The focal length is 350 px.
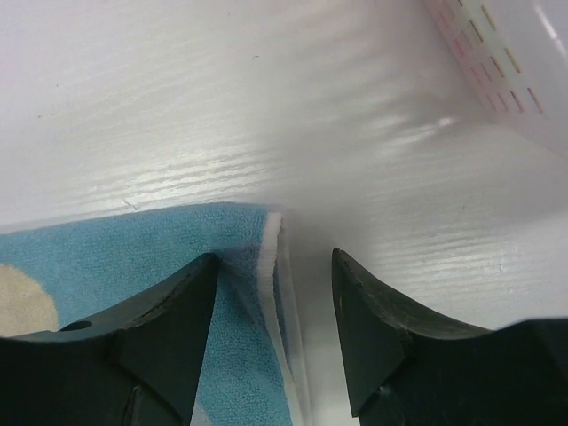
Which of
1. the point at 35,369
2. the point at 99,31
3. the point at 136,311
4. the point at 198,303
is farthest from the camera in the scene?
the point at 99,31

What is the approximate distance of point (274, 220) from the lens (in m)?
0.15

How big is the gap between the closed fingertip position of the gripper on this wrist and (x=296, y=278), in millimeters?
14

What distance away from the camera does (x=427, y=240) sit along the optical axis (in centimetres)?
14.9

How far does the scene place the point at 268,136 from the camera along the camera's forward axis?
146mm

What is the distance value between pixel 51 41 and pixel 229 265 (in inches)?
4.77

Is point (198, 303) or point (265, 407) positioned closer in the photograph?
point (198, 303)

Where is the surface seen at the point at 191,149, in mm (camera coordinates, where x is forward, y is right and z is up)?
(149, -40, 28)

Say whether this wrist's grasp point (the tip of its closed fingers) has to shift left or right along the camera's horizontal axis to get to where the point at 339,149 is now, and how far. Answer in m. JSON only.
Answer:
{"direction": "right", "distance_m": 0.027}

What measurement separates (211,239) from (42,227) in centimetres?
8.1

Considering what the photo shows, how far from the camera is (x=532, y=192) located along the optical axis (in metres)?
0.14

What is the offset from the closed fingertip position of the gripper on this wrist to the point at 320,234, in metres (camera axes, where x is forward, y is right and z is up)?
(0.002, 0.020, 0.011)

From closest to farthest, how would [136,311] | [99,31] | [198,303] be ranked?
[136,311] → [198,303] → [99,31]

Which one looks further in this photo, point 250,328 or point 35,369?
point 250,328

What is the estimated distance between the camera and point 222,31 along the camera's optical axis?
0.464ft

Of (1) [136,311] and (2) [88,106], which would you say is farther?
(2) [88,106]

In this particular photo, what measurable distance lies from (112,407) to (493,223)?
14.8 cm

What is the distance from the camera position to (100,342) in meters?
0.06

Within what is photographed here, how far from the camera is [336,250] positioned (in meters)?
0.14

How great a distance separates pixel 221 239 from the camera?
150 millimetres

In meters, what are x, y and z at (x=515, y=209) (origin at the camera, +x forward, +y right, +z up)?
(0.144, 0.095, 0.003)

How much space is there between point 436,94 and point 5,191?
0.19 m

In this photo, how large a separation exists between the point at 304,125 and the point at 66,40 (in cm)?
10.7

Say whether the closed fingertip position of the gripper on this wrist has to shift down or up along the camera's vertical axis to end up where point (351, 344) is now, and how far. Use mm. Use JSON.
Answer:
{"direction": "down", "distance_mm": 20}

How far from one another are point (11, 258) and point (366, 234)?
161 millimetres

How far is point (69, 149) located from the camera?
0.15 m

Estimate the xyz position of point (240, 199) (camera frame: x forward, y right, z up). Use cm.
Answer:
(15.1, -2.0, 0.7)
